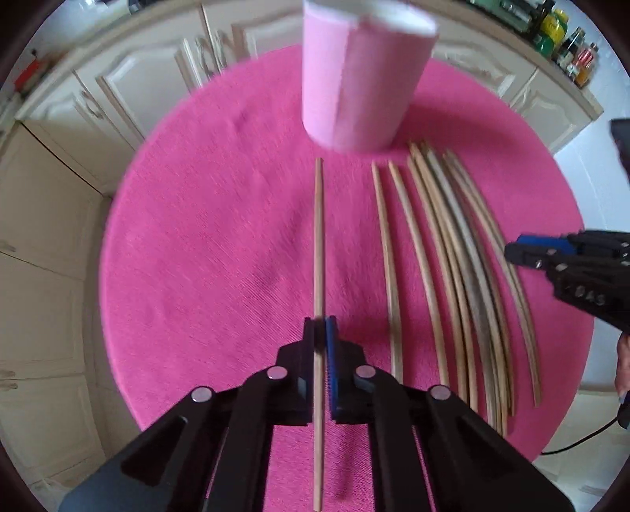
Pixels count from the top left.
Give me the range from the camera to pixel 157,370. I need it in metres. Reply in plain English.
Somewhere near 0.131 metres.
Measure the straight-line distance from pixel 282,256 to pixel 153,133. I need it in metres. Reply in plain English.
It's about 0.195 metres.
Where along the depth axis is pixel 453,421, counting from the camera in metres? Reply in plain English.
It's about 0.052 metres away.
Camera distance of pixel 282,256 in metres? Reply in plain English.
It's 0.155 metres away.
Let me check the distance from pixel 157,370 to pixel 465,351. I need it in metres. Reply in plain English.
I'd say 0.216 metres.
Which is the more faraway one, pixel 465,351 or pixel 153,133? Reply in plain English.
My answer is pixel 153,133.
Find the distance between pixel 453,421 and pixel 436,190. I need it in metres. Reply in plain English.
Estimated: 0.160 metres.
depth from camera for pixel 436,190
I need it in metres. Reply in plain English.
I'd estimate 0.164 metres.
